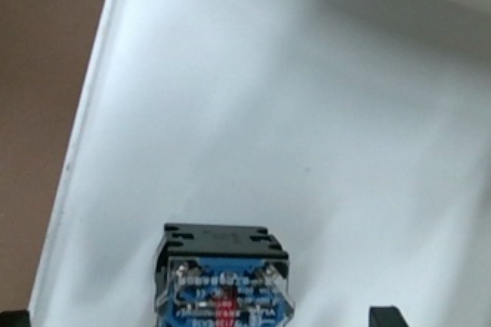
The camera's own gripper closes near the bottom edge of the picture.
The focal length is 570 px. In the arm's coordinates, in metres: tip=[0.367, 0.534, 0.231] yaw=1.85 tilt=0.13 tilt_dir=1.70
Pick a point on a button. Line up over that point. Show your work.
Button: pixel (222, 321)
Going straight down, the gripper lands at: (200, 318)
Gap right in the image ≈ 0.005 m
Gap up in the image ≈ 0.003 m
Image right, in the arm's axes = (cos(yaw), sin(yaw)) = (cos(1.85), sin(1.85)) = (-0.276, 0.961)
Image up, in the arm's axes = (-sin(yaw), cos(yaw)) = (-0.961, -0.276)
Move = gap right · image right + gap up · image up = 0.005 · (-0.276, 0.961) + 0.003 · (-0.961, -0.276) = (-0.004, 0.004) m
Goal = tip + move = (0.367, 0.534) + (-0.004, 0.004) = (0.363, 0.538) m
Distance to move = √((-0.004)² + 0.004²) = 0.006 m
Lined up already (within 0.02 m)? 0.006 < 0.02, so yes
